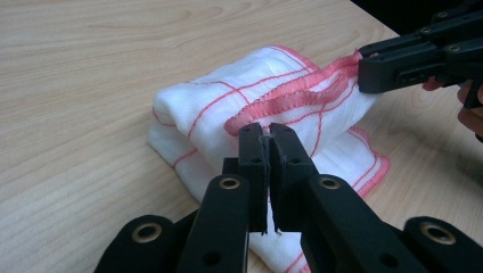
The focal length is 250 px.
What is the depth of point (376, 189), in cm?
18.6
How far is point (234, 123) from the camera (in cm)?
10.2
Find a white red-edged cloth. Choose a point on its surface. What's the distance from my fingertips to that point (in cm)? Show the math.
Where the fingertips would meet: at (262, 153), depth ≈ 11.4 cm
White red-edged cloth: at (276, 71), depth ≈ 16.0 cm
Forward = object depth - fingertip depth = 16.0 - 11.4 = 4.6 cm
Right of the fingertips ≈ 1.3 cm
Down from the fingertips ≈ -5.0 cm
Distance = √(forward² + right² + down²) = √(4.6² + 1.3² + (-5.0)²) = 6.9 cm
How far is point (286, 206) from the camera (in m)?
0.078
